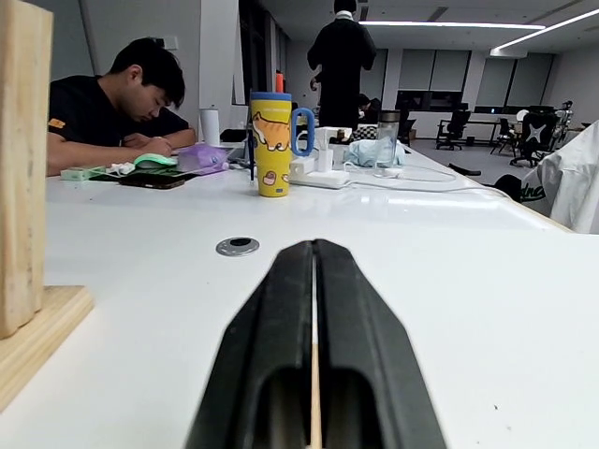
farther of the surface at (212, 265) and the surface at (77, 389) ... The surface at (212, 265)
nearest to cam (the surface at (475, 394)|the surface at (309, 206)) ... The surface at (475, 394)
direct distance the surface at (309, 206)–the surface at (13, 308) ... 44.6 centimeters
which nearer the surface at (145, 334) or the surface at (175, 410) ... The surface at (175, 410)
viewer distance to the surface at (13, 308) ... 19.5 centimeters
